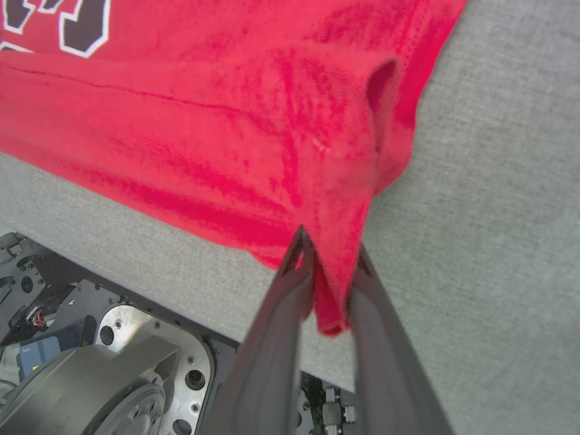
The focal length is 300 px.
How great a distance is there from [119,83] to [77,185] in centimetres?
6.8

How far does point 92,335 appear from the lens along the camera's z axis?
1.540 ft

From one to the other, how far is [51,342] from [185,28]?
0.510 meters

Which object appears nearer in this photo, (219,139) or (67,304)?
(219,139)

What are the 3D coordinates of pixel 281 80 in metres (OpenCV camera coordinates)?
(-0.003, -0.050, 0.107)

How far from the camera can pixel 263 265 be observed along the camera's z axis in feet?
0.458

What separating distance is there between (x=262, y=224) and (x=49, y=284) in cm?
48.0

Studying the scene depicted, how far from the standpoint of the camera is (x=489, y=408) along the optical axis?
11.5 centimetres

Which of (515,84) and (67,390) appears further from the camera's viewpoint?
(67,390)

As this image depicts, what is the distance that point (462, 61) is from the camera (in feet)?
0.330

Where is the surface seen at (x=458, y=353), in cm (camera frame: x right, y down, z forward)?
(6.9, 5.6, 11.4)

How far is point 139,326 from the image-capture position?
0.425m

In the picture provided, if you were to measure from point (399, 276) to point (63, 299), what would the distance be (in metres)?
0.547

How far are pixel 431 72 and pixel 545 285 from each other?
91mm

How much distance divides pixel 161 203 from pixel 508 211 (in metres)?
0.149

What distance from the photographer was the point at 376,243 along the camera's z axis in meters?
0.120

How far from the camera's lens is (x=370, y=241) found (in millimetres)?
120

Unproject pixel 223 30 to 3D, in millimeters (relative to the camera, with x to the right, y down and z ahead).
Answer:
(-27, -75, 121)

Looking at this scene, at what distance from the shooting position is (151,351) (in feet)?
1.254

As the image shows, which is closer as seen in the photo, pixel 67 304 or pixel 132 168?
pixel 132 168

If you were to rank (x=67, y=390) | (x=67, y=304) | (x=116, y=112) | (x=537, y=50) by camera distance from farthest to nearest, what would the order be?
(x=67, y=304) > (x=67, y=390) > (x=116, y=112) > (x=537, y=50)

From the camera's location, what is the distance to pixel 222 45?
4.80 inches

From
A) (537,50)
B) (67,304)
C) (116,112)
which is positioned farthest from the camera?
(67,304)
